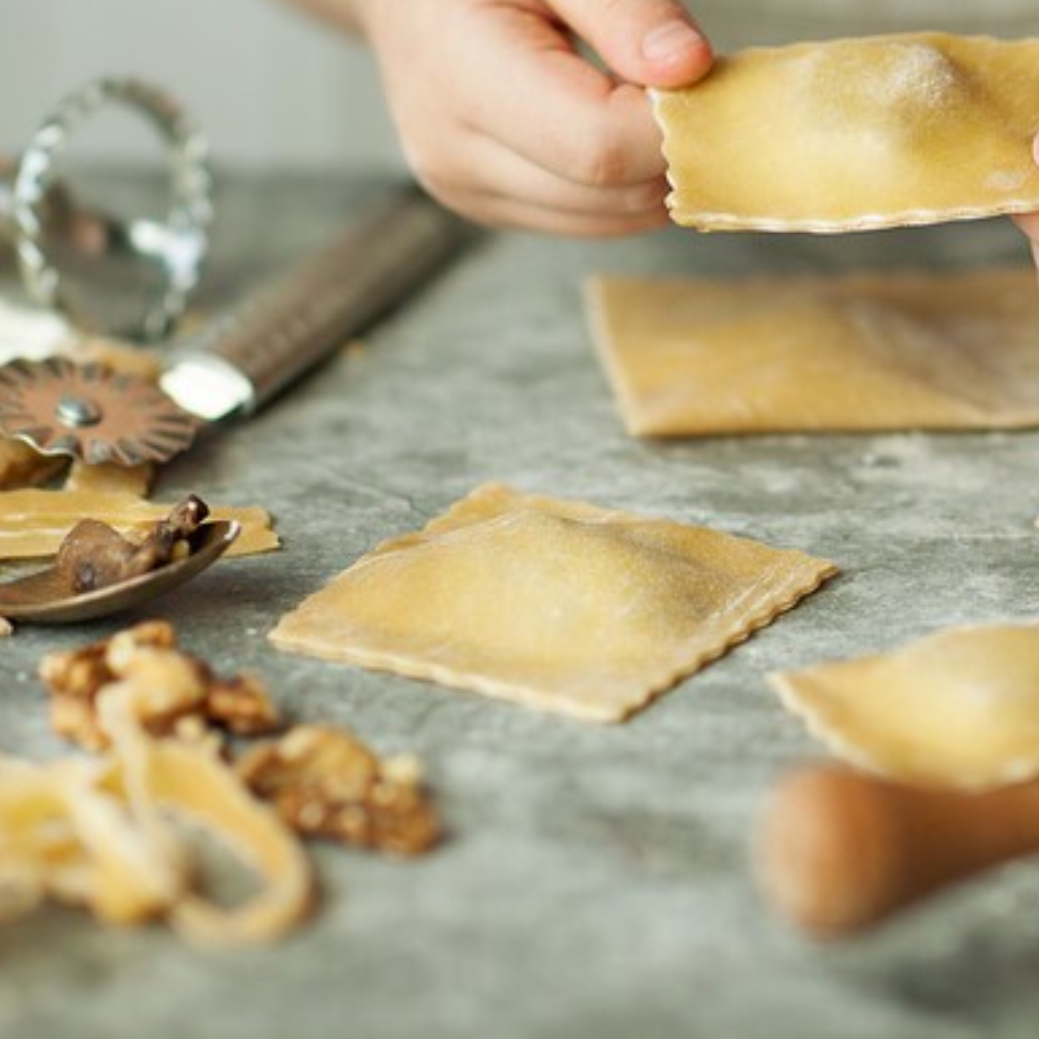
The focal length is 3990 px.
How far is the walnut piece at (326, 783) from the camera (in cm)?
62.5
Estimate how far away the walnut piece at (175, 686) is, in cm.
64.7
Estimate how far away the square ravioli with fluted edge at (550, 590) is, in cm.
68.2
